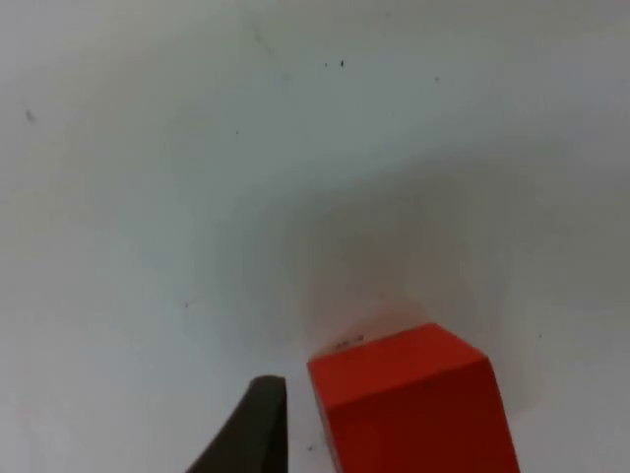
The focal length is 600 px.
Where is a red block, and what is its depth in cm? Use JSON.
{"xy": [409, 399], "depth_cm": 16.3}
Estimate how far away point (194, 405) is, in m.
0.20
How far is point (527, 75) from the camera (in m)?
0.21
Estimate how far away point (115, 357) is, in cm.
19.7
